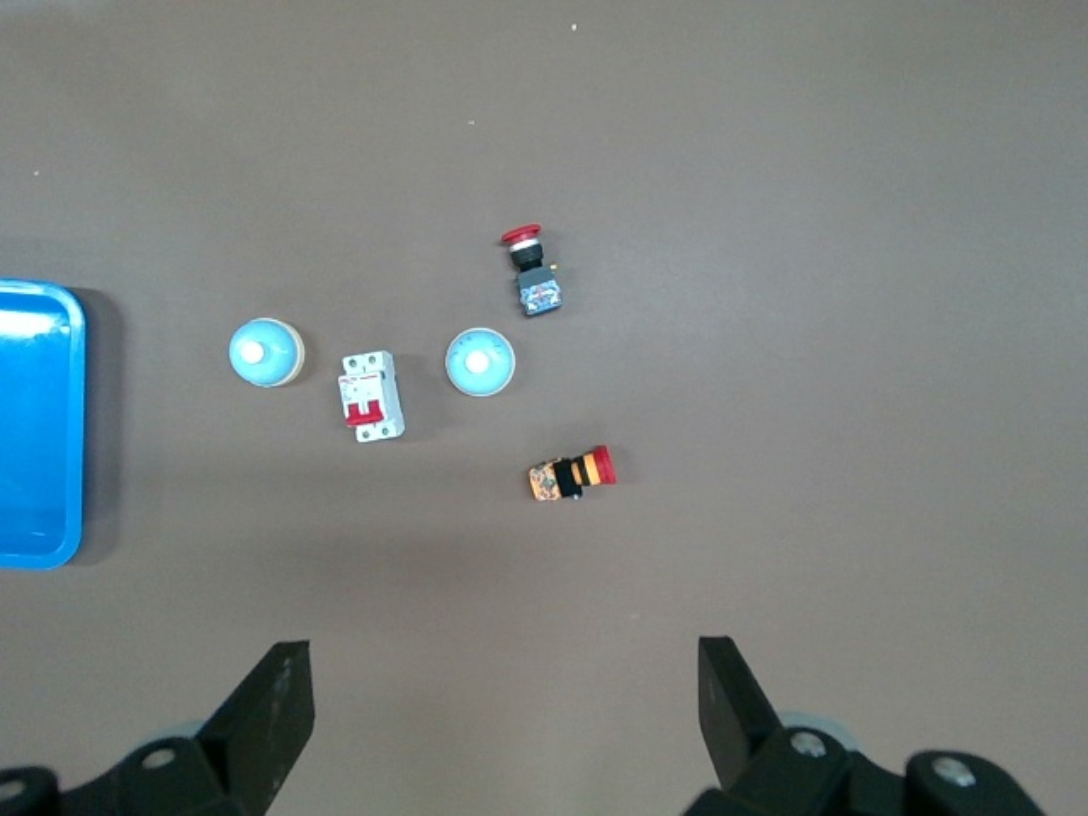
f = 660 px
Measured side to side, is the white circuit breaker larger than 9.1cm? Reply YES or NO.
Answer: NO
